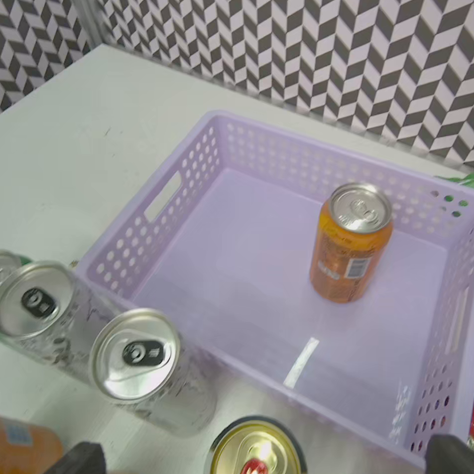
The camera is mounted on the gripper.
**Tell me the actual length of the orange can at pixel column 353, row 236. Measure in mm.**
Probably 117 mm.

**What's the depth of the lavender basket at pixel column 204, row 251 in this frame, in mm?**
The lavender basket at pixel column 204, row 251 sits about 408 mm away.

